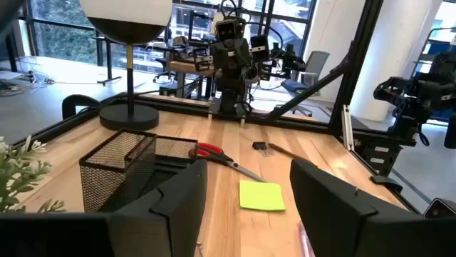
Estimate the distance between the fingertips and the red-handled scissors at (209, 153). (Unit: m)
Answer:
0.421 m
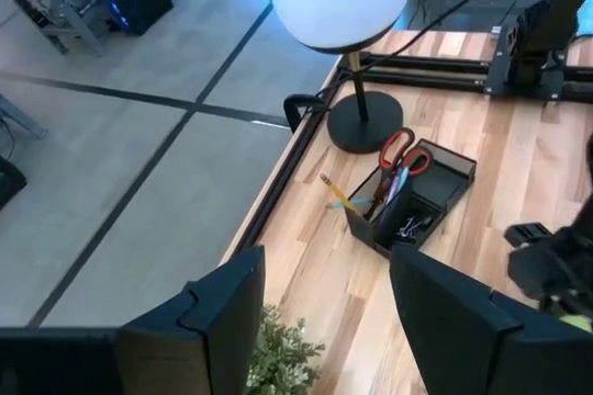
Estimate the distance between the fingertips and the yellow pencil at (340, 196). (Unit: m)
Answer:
0.400 m
